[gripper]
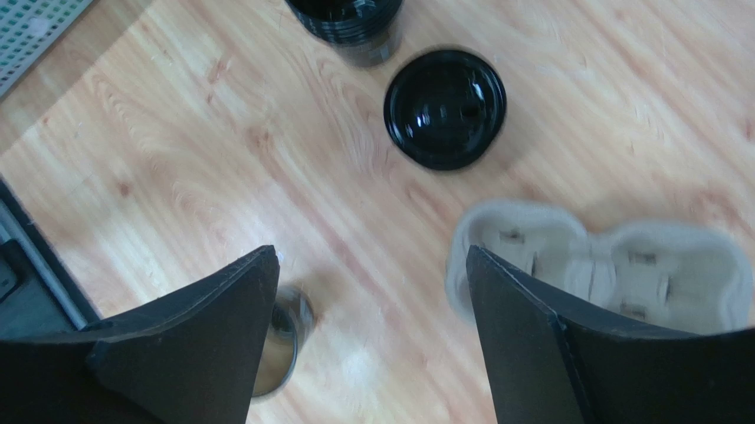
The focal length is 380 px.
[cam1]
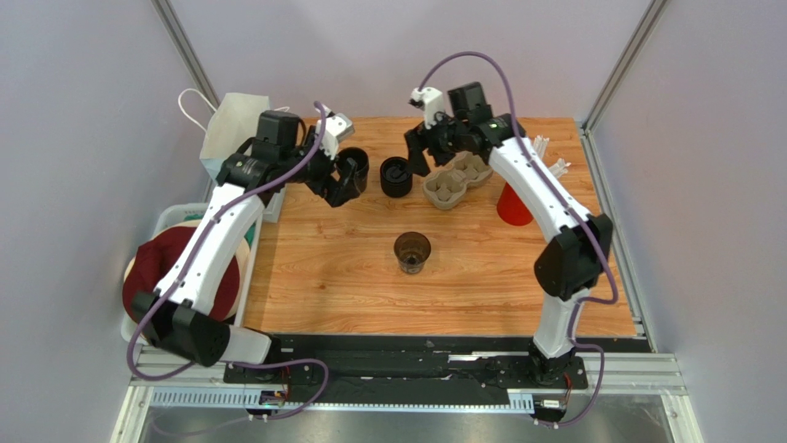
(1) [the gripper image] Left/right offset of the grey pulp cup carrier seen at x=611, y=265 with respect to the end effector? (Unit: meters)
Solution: 0.183 m right
